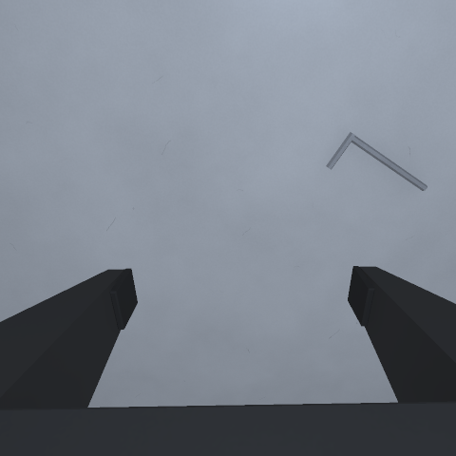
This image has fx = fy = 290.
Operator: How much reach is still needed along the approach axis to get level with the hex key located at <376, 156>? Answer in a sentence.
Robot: The hex key located at <376, 156> lies ahead of the gripper tips, along the gripper axis, by 4.4 cm.
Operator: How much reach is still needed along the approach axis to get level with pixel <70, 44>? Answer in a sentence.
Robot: Pixel <70, 44> lies ahead of the gripper tips, along the gripper axis, by 4.7 cm.
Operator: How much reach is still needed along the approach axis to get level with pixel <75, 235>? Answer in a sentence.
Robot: Pixel <75, 235> lies ahead of the gripper tips, along the gripper axis, by 4.8 cm.
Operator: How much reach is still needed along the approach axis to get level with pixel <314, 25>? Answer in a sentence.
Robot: Pixel <314, 25> lies ahead of the gripper tips, along the gripper axis, by 4.7 cm.
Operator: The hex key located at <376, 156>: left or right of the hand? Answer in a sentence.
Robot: To reach the hex key located at <376, 156>, the hand has to go right.
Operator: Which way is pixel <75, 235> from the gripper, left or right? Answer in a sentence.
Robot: Horizontally, pixel <75, 235> is offset from the gripper to the left.
